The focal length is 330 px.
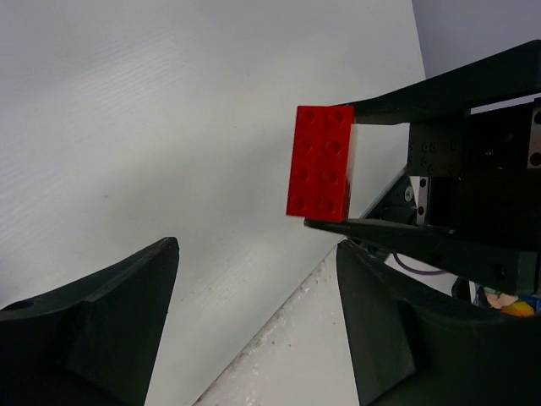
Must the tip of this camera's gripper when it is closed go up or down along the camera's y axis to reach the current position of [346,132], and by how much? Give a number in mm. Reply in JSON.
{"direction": "up", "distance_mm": 59}

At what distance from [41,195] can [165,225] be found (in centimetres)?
11.1

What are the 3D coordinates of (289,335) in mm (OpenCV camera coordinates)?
(33, 185, 481)

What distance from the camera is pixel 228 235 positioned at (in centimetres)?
39.0

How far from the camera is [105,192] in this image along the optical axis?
298mm

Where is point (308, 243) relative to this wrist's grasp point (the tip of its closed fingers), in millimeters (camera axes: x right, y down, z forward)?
(66, 34, 332)

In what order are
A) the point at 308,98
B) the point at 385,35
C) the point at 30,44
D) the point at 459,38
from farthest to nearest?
the point at 459,38
the point at 385,35
the point at 308,98
the point at 30,44

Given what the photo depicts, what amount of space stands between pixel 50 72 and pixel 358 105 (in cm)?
24.0

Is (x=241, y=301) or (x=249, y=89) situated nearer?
(x=249, y=89)

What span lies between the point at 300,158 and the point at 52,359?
150mm

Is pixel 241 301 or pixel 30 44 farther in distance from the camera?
pixel 241 301

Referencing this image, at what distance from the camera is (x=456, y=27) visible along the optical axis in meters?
0.586

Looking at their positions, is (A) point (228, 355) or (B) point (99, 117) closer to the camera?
(B) point (99, 117)

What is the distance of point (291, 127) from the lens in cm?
42.9

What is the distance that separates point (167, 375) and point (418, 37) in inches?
27.62

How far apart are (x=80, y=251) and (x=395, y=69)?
544mm

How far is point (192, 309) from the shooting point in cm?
37.3

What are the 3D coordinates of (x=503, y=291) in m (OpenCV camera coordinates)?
(0.113, 0.040, 0.156)

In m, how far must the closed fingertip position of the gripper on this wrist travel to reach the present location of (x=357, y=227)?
0.081

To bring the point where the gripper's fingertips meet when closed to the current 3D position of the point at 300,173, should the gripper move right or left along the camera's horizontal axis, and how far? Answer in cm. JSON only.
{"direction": "right", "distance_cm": 2.4}

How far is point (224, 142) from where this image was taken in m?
0.369

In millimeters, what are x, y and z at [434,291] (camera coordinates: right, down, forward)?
(45, 22, 88)

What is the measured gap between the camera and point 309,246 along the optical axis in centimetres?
48.4

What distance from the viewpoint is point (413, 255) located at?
18.9cm

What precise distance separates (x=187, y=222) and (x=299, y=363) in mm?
302

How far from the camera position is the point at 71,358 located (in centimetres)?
6.9

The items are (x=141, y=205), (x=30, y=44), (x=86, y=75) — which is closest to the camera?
(x=30, y=44)
